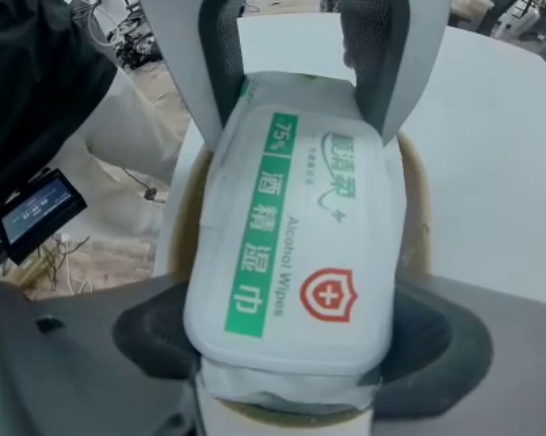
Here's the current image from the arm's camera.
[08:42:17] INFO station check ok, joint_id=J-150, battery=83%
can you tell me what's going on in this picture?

a gripper is around a white and green pack of alcohol wipes over a white table, with a person in a dark top and light trousers off to the left.

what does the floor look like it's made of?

it looks like wood, or something with a wood-like finish.

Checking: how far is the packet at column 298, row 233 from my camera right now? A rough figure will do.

72 mm

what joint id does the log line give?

it's J-150

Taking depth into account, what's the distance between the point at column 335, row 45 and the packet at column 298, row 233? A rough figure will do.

376 mm

